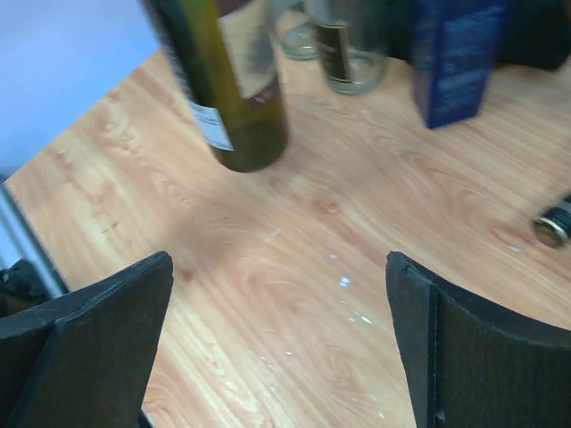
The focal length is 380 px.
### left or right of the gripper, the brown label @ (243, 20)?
My answer: left.

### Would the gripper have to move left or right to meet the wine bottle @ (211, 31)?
My answer: left.

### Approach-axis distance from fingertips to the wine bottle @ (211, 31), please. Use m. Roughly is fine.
The wine bottle @ (211, 31): 0.15 m.

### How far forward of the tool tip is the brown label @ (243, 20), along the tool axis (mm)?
158 mm or so.

